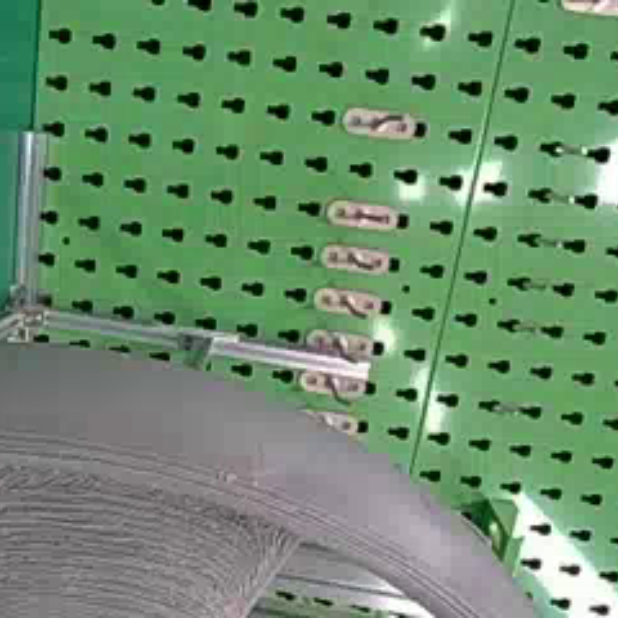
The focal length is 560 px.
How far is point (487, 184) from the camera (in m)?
0.621
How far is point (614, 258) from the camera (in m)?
0.615
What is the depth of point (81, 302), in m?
0.675
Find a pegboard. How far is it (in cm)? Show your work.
Pixel: (199, 91)
Edges: (51, 152), (459, 238)
Size in the image = sqrt((459 - 51)**2 + (238 - 152)**2) = 417 px
Actual size ~ 47.1 cm
Depth = focal length * actual size / size in the image = 560 * 47.1 / 417 = 63.3 cm
